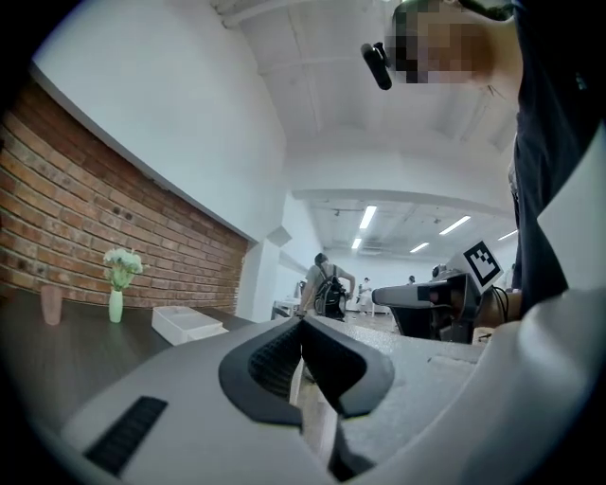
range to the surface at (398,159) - 4.9 ft.
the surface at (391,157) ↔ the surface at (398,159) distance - 0.3 ft.
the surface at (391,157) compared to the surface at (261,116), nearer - The surface at (261,116).
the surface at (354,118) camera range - 5.5 ft.
